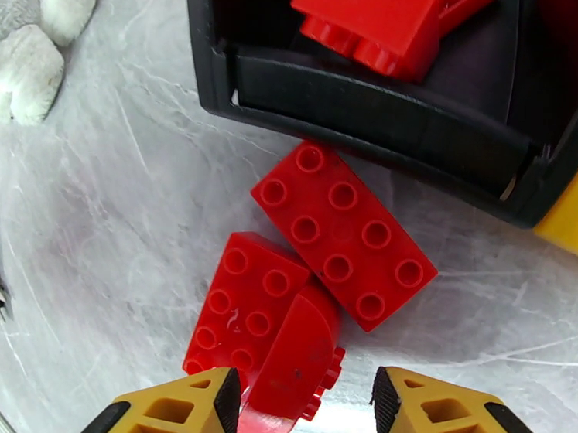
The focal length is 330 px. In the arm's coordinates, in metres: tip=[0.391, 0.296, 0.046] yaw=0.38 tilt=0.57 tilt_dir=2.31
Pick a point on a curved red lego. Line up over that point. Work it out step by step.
Curved red lego: pixel (292, 369)
Spot straight below the gripper: (313, 377)
Error right in the picture ≈ -0.007 m
Error up in the picture ≈ 0.003 m
Picture right, in the arm's axes = (cos(yaw), sin(yaw)) = (cos(0.38), sin(0.38)) = (0.929, 0.371)
Picture up, in the arm's axes = (-sin(yaw), cos(yaw)) = (-0.371, 0.929)
Move = error right · picture right + error up · picture up = -0.007 · (0.929, 0.371) + 0.003 · (-0.371, 0.929) = (-0.008, 0.000) m
Target = tip + move = (0.391, 0.296) + (-0.008, 0.000) = (0.383, 0.296) m
Length of the move = √((-0.008)² + 0.000²) = 0.008 m
Already lined up (within 0.02 m)? 0.008 < 0.02, so yes
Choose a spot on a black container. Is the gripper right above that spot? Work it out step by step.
Black container: pixel (374, 111)
Spot straight below the gripper: (313, 377)
Error right in the picture ≈ 0.019 m
Error up in the picture ≈ 0.078 m
Picture right, in the arm's axes = (cos(yaw), sin(yaw)) = (cos(0.38), sin(0.38)) = (0.929, 0.371)
Picture up, in the arm's axes = (-sin(yaw), cos(yaw)) = (-0.371, 0.929)
Move = error right · picture right + error up · picture up = 0.019 · (0.929, 0.371) + 0.078 · (-0.371, 0.929) = (-0.011, 0.080) m
Target = tip + move = (0.391, 0.296) + (-0.011, 0.080) = (0.380, 0.376) m
Length of the move = √((-0.011)² + 0.080²) = 0.081 m
Lined up (within 0.02 m)? 0.081 ≥ 0.02, so no
